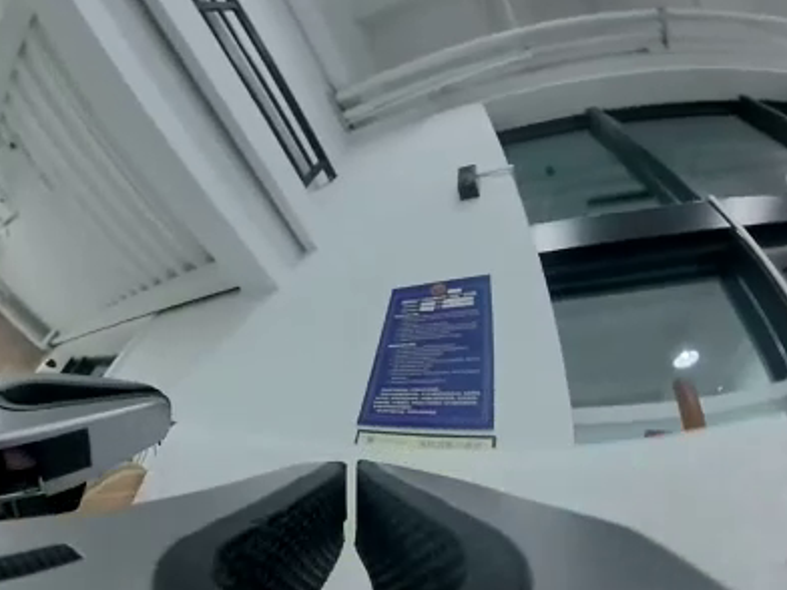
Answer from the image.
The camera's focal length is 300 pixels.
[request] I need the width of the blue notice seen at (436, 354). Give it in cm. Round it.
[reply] 29 cm
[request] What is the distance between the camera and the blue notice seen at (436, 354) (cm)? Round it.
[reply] 71 cm
